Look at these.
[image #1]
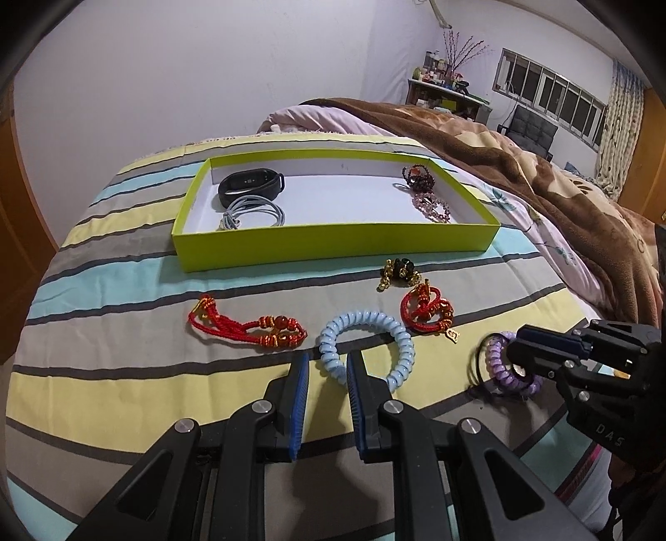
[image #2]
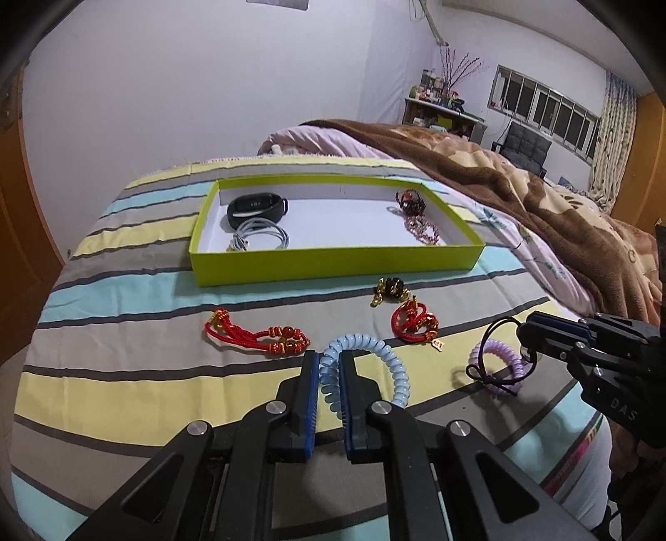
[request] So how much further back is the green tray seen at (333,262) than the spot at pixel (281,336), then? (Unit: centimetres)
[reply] about 3.1 cm
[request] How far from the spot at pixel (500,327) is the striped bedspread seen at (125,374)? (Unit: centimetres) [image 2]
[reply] about 30.8 cm
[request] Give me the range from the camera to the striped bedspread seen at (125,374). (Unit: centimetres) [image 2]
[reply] about 12.7 cm
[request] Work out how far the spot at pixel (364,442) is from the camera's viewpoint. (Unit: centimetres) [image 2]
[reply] about 6.3 cm
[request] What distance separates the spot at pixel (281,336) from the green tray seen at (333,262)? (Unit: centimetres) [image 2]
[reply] about 7.1 cm
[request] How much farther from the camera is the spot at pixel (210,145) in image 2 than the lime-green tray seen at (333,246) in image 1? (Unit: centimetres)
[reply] 85.7 cm
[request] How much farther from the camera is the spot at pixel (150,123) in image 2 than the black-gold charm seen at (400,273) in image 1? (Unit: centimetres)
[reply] 55.5 cm
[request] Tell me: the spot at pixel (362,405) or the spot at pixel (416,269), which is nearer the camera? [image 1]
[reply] the spot at pixel (362,405)
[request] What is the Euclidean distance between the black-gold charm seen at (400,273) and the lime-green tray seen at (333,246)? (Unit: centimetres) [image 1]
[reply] about 5.1 cm
